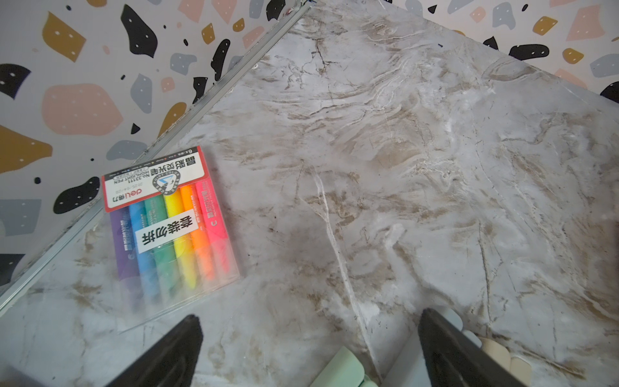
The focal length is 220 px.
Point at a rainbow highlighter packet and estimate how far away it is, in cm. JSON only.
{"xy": [167, 228], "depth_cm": 19.4}
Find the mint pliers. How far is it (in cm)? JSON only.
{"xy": [338, 368], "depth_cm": 15.4}
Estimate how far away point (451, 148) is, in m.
0.26
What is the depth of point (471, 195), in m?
0.24
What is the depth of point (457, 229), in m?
0.22
